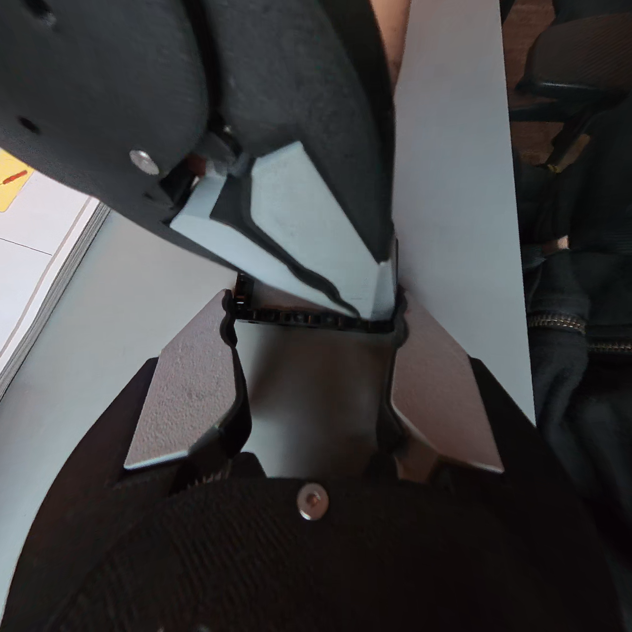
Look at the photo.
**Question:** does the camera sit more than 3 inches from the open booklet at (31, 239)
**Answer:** Yep

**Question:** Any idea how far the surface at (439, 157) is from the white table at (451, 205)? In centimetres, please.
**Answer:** That's roughly 4 centimetres.

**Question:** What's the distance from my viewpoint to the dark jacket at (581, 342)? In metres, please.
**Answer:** About 0.13 metres from the camera.

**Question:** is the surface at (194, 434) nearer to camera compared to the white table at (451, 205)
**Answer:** Yep

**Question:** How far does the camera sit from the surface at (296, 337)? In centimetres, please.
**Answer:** That's 15 centimetres.

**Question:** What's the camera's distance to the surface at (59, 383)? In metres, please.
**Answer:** Looks like 0.14 metres.

